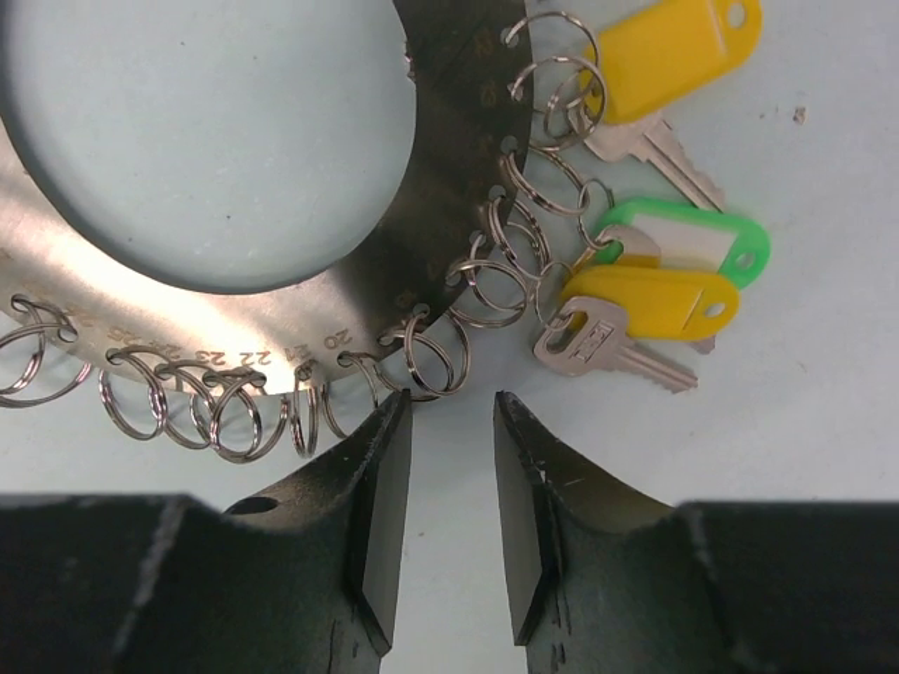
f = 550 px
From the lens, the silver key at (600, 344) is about 156 mm away.
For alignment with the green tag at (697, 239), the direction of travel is right.
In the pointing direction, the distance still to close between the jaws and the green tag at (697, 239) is 34 mm.
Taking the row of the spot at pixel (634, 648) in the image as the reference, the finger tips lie above it.
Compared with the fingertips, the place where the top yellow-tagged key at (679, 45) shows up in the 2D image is higher.
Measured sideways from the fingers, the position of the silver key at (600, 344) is 42 mm to the right.
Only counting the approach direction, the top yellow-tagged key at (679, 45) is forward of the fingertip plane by 58 mm.
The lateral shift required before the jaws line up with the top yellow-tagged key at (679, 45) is 56 mm to the right.
